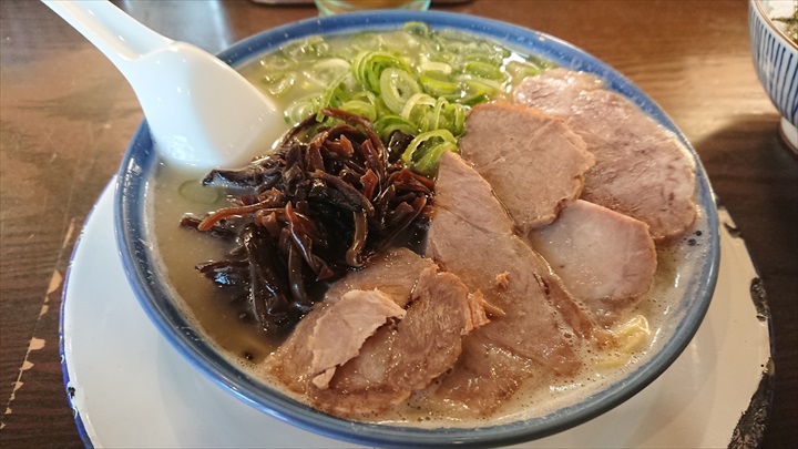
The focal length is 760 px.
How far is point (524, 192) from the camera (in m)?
0.279
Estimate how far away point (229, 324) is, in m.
0.248
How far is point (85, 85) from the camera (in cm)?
39.1
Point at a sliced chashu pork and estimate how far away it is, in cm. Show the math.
Position in the image: (504, 288)
Edges: (451, 153), (529, 377)
Size in pixels = √((529 - 451)² + (377 - 153)²) = 237 px
True size ≈ 7.8 cm
Distance from the camera = focal length · true size / size in pixels = 760 · 7.8 / 237 = 25.0 cm
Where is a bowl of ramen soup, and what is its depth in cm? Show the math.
Position in the image: (430, 233)
Edges: (120, 237), (714, 228)
Size in pixels = √((714 - 120)² + (237 - 228)²) = 594 px
True size ≈ 20.7 cm
Distance from the camera = focal length · true size / size in pixels = 760 · 20.7 / 594 = 26.5 cm
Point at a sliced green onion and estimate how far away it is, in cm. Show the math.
Position in the image: (428, 150)
Edges: (408, 165), (451, 134)
Size in pixels = √((451 - 408)² + (165 - 134)²) = 53 px
True size ≈ 2.1 cm
Distance from the camera = focal length · true size / size in pixels = 760 · 2.1 / 53 = 30.1 cm
